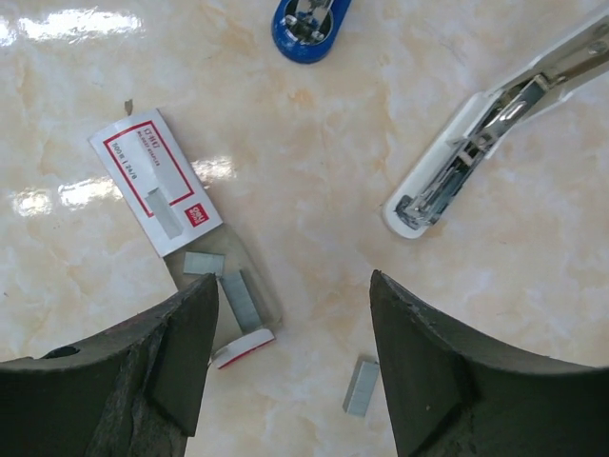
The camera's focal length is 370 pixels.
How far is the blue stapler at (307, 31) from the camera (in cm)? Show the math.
Actual size ≈ 3.7 cm
Edges: (272, 31), (337, 31)
Size in the image = 337 - 272 = 65 px
Distance from the camera = focal length · actual size / size in the image = 370 · 3.7 / 65 = 21.1 cm
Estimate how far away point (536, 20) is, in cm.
24.6
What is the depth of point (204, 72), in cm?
20.8
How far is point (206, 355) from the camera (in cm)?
12.9
